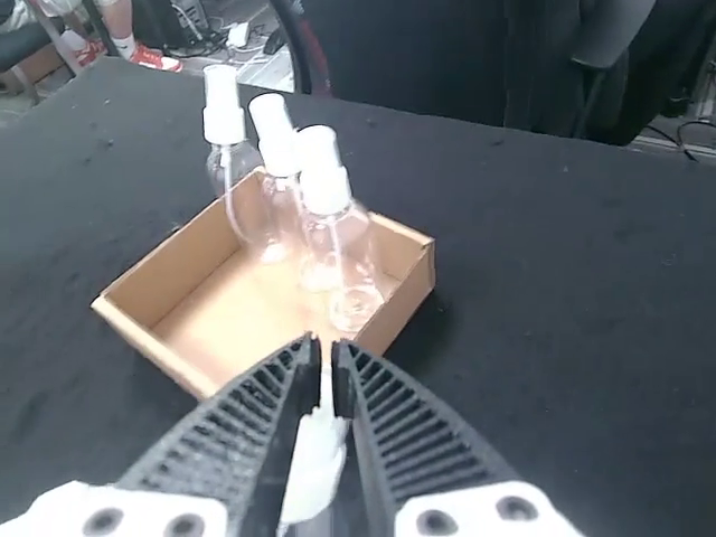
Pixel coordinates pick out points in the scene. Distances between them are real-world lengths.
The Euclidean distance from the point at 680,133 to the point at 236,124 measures 1193 millimeters.
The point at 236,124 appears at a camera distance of 277 millimeters.
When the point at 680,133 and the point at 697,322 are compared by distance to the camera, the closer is the point at 697,322.
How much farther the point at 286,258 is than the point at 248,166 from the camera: 48 millimeters.
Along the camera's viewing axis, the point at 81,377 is 327 millimeters out.
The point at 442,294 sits 320 millimeters from the camera.
